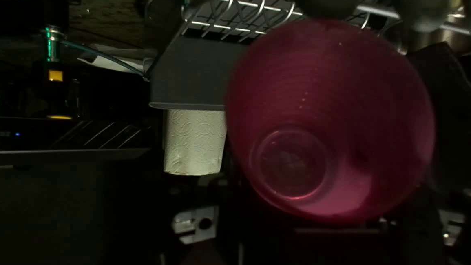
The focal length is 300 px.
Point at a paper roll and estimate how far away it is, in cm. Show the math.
Location: (195, 127)
Endpoints: (165, 141), (224, 144)
Span in the image = √((224 - 165)² + (144 - 141)²) = 59 px
Actual span ≈ 12.9 cm
Distance = focal length · actual span / span in the image = 300 · 12.9 / 59 = 65.6 cm
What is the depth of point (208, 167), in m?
0.66
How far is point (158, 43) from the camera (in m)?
0.30
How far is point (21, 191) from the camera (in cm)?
131.1
